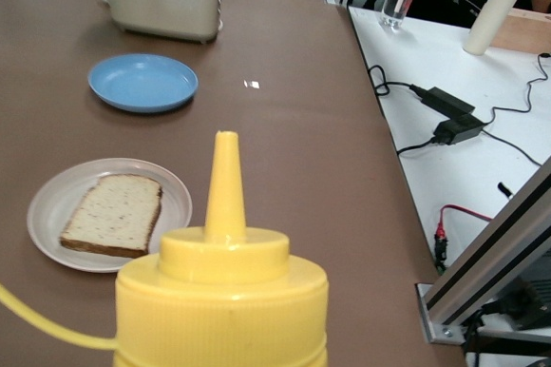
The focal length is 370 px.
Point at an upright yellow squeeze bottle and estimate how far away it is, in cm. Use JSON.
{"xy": [221, 322], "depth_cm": 7.8}
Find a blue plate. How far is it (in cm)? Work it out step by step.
Location: (143, 83)
Opposite edges: (88, 83), (198, 83)
Span in the image = 198 - 88 = 110 px
True span ≈ 19.7 cm
Distance = focal length × true span / span in the image = 370 × 19.7 / 110 = 66.3 cm
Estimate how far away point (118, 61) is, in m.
0.723
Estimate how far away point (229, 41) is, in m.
0.913
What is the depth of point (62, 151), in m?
0.564
